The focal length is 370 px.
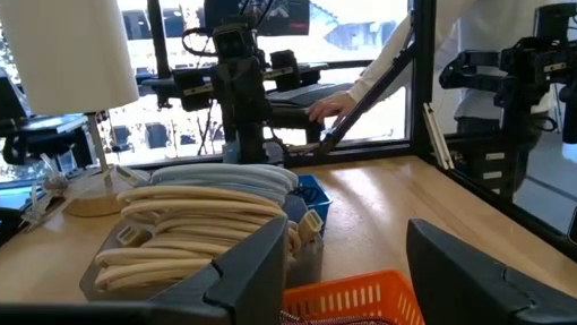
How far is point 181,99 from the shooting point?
0.577 m

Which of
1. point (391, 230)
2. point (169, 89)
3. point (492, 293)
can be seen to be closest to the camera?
point (492, 293)

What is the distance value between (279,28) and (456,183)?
1063 millimetres

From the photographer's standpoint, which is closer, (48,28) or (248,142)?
(48,28)

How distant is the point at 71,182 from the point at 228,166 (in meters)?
0.471

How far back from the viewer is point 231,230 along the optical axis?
29.0 centimetres

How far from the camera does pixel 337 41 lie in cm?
323.4

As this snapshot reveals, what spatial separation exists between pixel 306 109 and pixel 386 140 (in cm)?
27.4

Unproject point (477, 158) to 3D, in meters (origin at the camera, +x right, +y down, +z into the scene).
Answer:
(0.429, -0.010, 0.801)

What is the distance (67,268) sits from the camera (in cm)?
46.2

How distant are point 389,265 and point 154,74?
1262mm

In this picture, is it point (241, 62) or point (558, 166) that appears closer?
point (241, 62)

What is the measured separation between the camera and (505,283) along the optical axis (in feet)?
0.209

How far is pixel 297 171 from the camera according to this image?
745 mm

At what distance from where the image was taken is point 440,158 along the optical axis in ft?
2.299

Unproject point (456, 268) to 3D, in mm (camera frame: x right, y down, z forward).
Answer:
(35, 22, 72)

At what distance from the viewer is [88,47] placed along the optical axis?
544 mm

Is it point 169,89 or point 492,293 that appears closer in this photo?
point 492,293

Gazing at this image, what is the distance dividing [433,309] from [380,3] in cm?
343.4

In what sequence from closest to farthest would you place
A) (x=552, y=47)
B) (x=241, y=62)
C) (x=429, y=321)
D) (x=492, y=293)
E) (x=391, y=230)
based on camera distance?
1. (x=492, y=293)
2. (x=429, y=321)
3. (x=391, y=230)
4. (x=241, y=62)
5. (x=552, y=47)

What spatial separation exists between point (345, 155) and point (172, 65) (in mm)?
917

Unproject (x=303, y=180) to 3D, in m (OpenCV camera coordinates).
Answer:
(0.023, 0.027, 0.545)

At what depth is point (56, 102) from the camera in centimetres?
55.3
